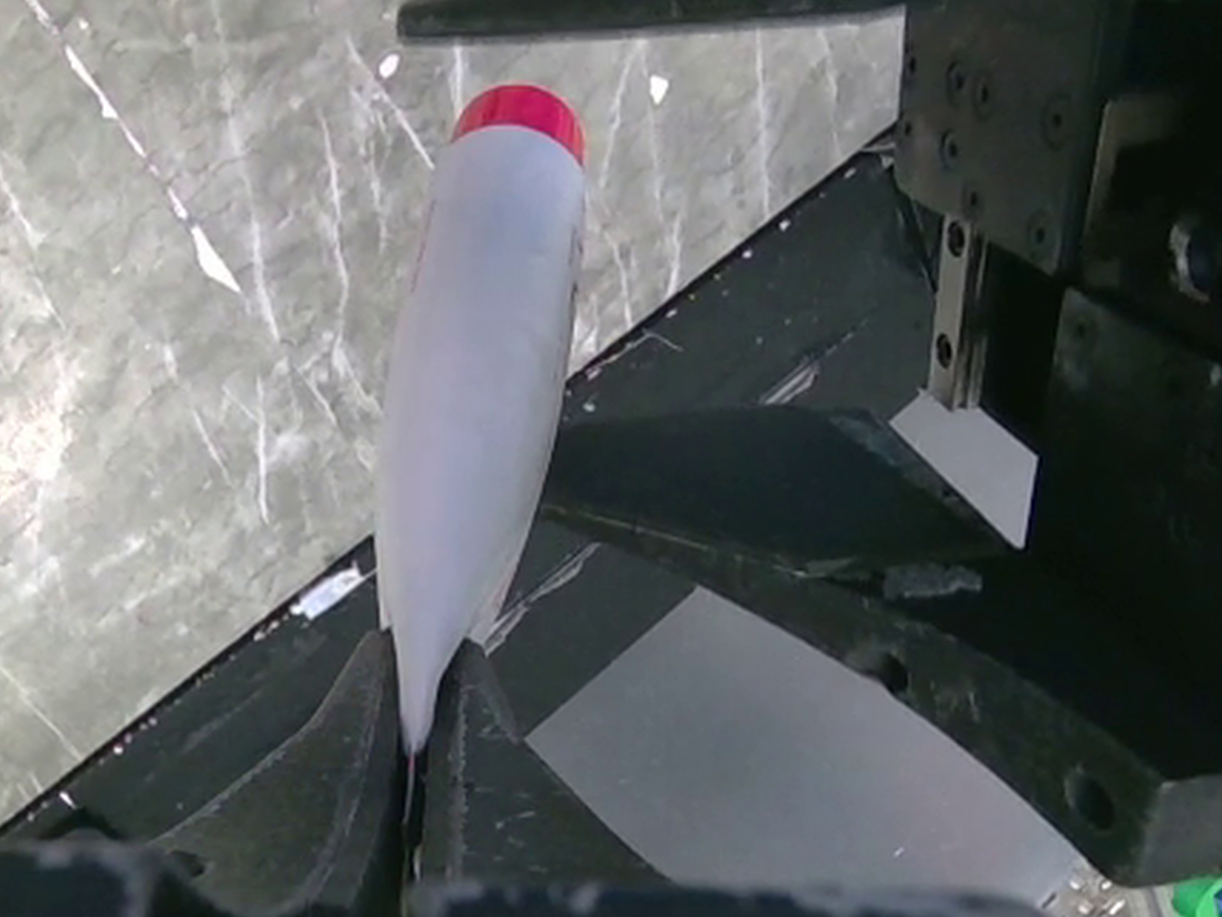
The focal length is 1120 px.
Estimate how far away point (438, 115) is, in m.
0.383
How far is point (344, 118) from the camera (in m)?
0.370
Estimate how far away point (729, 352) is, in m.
0.465
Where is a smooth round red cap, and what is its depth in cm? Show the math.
Position in the image: (529, 107)
Endpoints: (466, 106), (580, 130)
Apparent size = sqrt((580 - 466)^2 + (130 - 106)^2) = 116 px
True size ≈ 2.2 cm
Depth = focal length * true size / apparent size = 1120 * 2.2 / 116 = 21.2 cm
